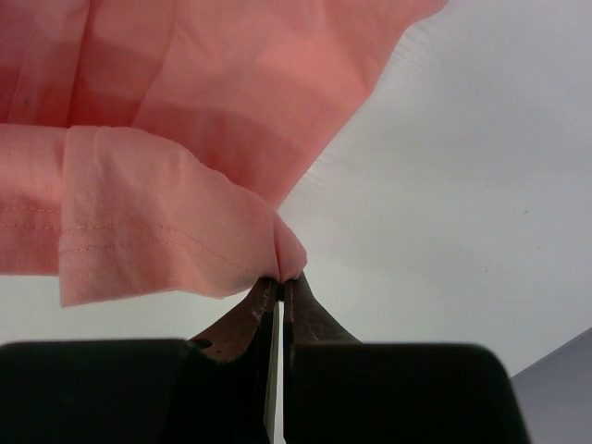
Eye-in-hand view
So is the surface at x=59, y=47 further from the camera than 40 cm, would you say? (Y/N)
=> N
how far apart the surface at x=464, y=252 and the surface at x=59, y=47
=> 26.4 cm
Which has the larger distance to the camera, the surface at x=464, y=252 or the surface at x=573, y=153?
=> The surface at x=464, y=252
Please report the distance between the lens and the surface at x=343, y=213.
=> 22.9 cm
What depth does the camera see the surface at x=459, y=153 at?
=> 20.9 cm
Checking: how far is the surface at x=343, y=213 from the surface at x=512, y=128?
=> 10.6 cm
